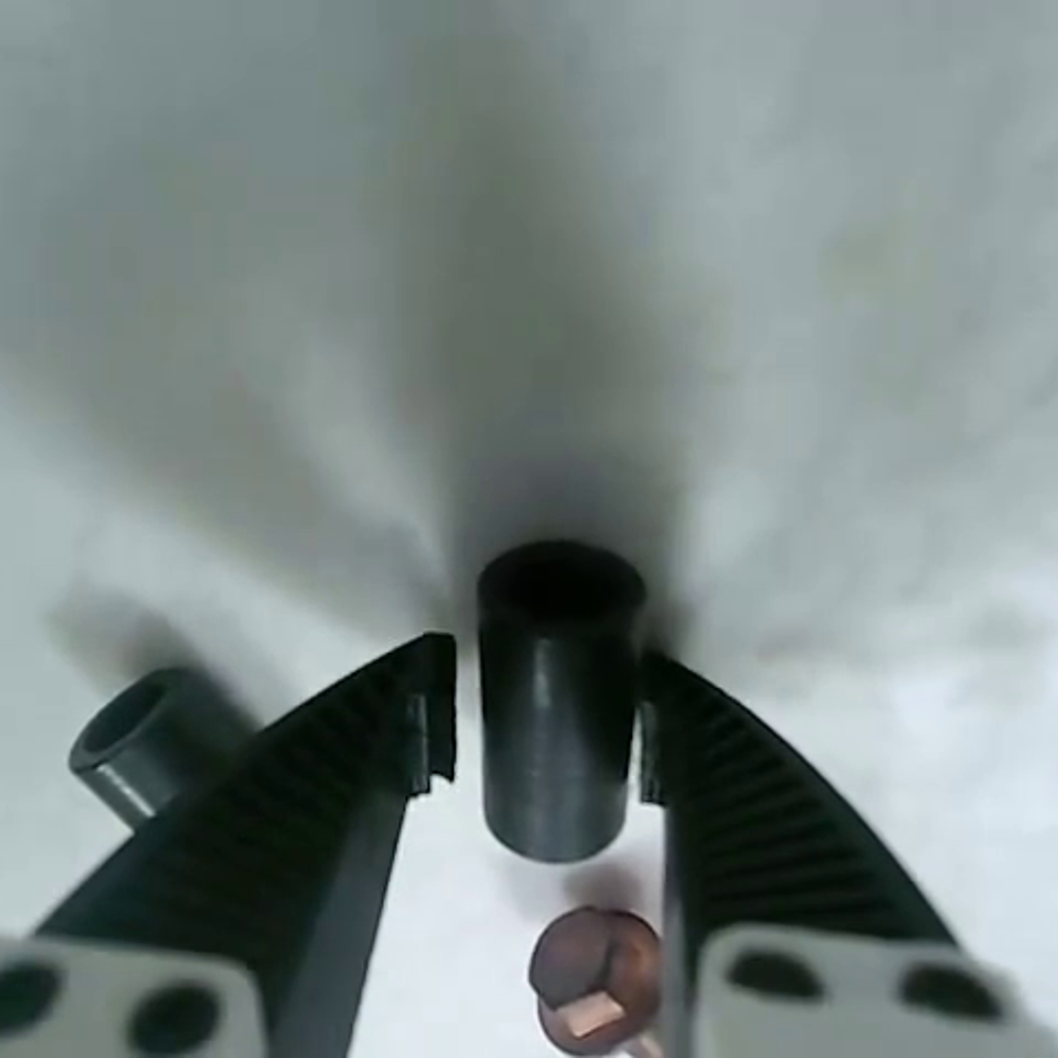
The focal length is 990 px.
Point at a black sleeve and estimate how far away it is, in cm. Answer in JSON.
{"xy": [560, 706], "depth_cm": 11.3}
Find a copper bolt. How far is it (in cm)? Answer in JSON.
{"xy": [594, 984], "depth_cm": 13.7}
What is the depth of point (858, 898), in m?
0.09
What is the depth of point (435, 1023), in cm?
17.7
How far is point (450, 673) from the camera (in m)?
0.12
